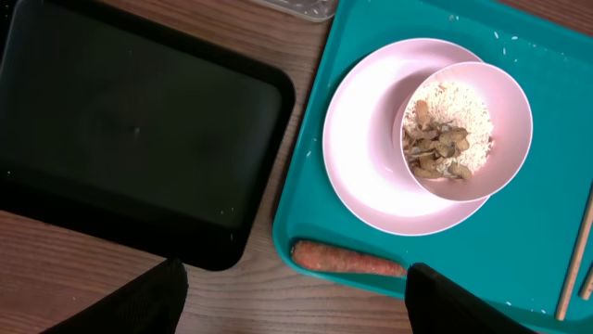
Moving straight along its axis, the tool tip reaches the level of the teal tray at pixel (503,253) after 18.5 cm.
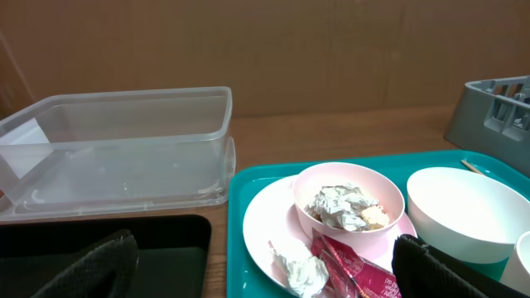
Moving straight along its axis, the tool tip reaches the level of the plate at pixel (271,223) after 18.0 cm.
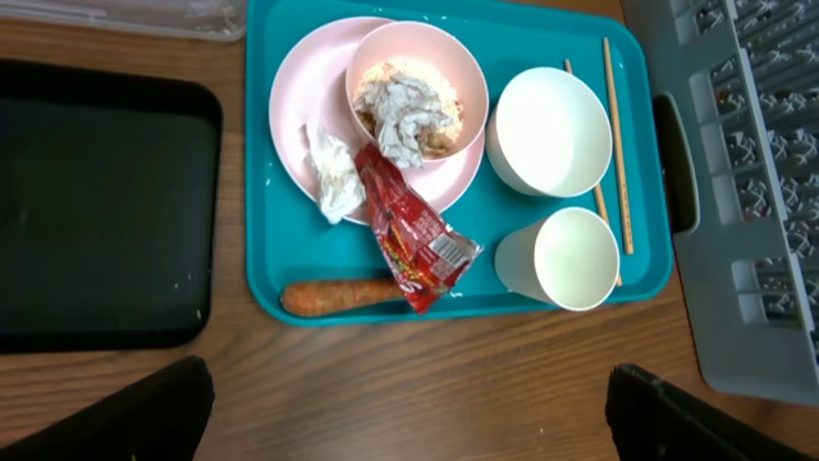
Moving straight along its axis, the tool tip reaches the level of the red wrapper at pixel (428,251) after 20.4 cm.
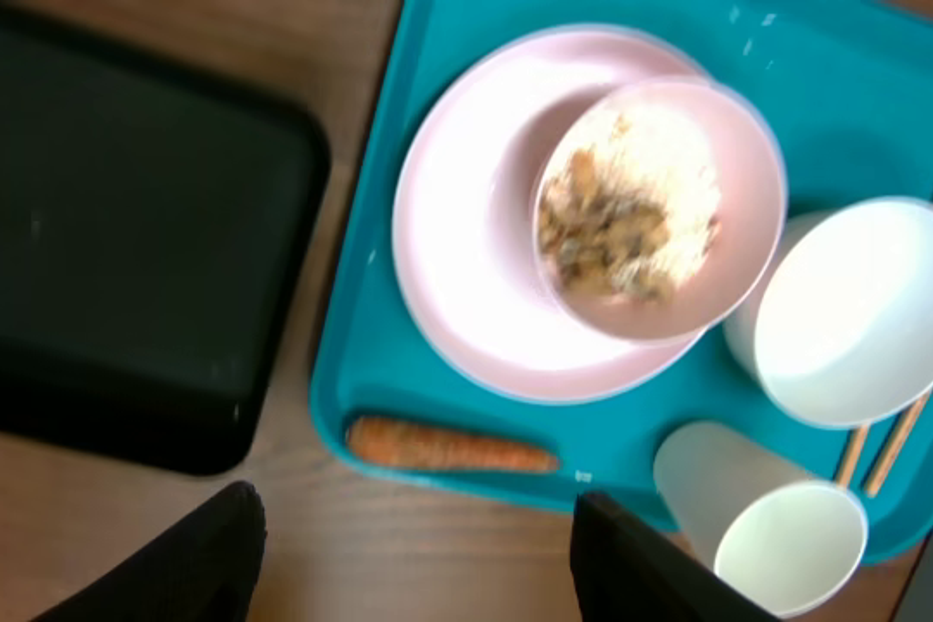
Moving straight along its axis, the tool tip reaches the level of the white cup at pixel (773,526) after 13.2 cm.
